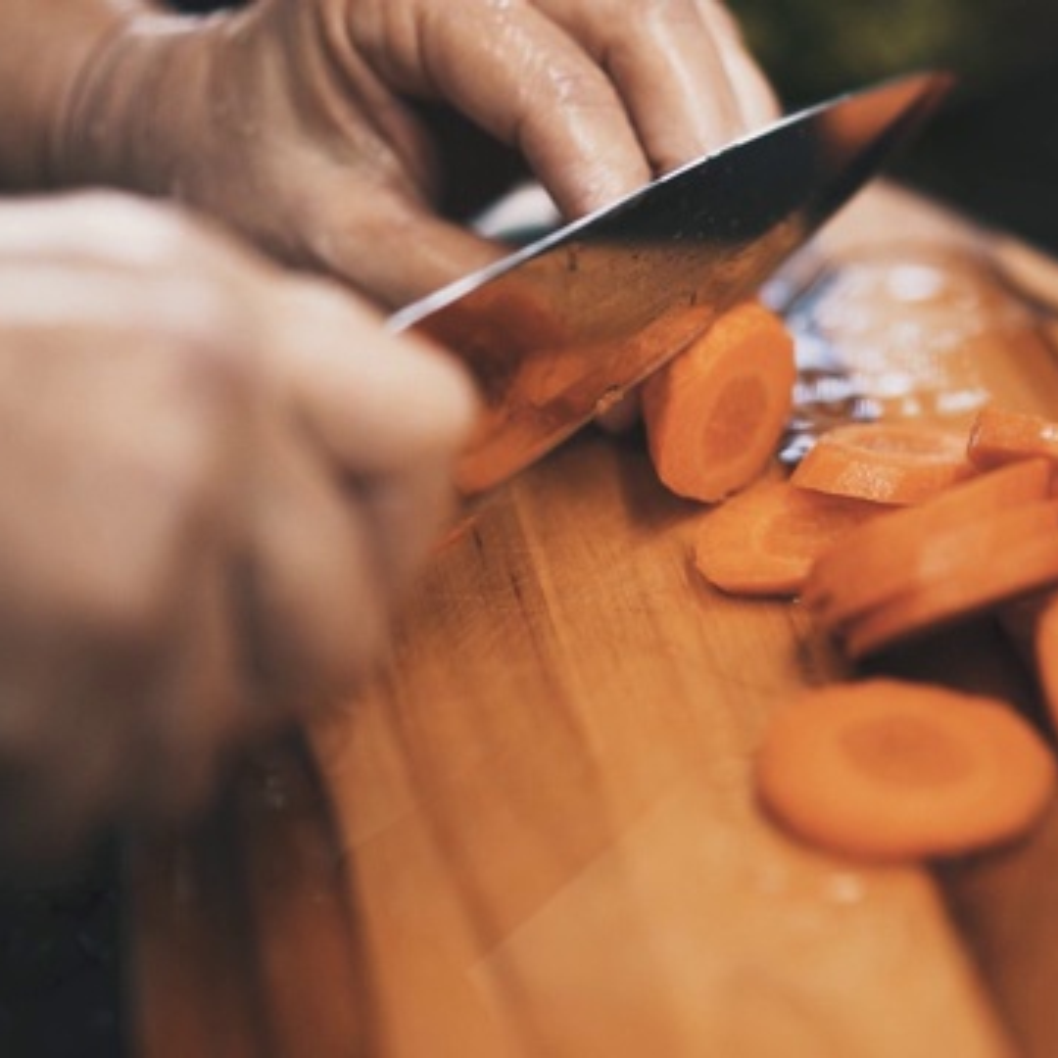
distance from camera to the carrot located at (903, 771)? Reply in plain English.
Measured from the camera, the carrot located at (903, 771) is 0.290 m away.

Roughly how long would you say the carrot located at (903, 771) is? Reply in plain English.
The actual length of the carrot located at (903, 771) is close to 0.040 m.

